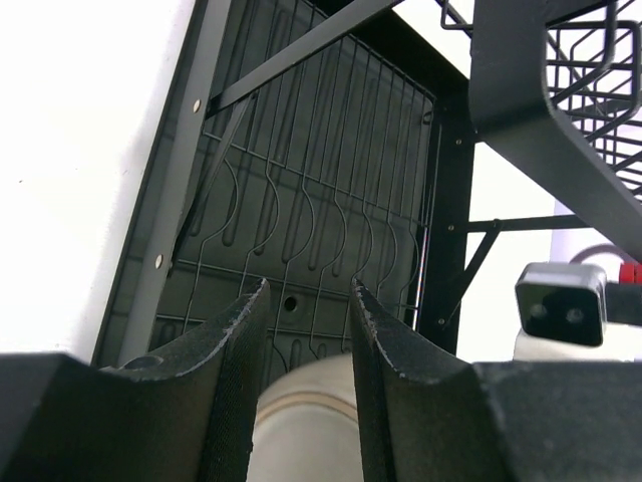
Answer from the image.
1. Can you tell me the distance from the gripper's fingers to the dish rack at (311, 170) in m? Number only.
0.237
